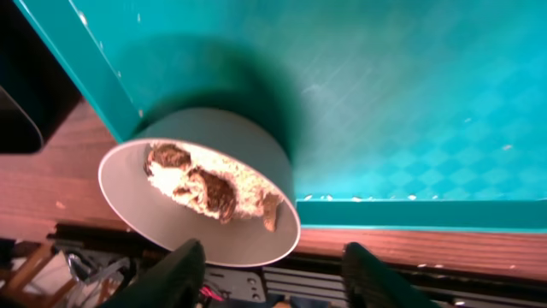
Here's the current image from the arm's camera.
Q1. do i go right to grab the teal tray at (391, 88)? Reply YES or NO.
A1. YES

Q2. do i go right to grab the off-white bowl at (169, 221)? Reply YES or NO.
A2. NO

Q3. up or down, end-effector frame, gripper line to the teal tray, how far
A3. up 4.2 cm

